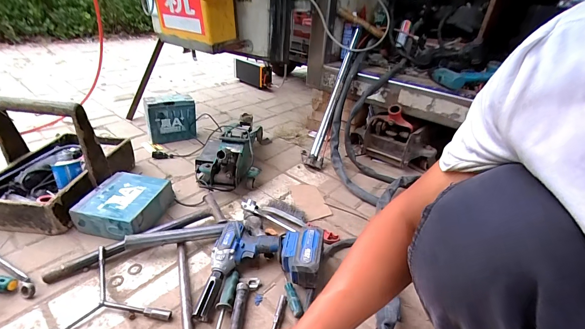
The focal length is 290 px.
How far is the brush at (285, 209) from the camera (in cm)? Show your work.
Edge pixels: (261, 204), (306, 221)
Real span across the line of sight ≈ 13.7 cm
Span in pixels = √((306 − 261)² + (221 − 204)²) = 48 px
Depth = focal length × real span / span in pixels = 290 × 13.7 / 48 = 82.8 cm
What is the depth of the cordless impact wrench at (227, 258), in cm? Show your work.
Edge pixels: (193, 318), (321, 231)
Real span across the line of sight ≈ 32.5 cm
Span in pixels = √((321 − 193)² + (318 − 231)²) = 155 px
Depth = focal length × real span / span in pixels = 290 × 32.5 / 155 = 60.8 cm
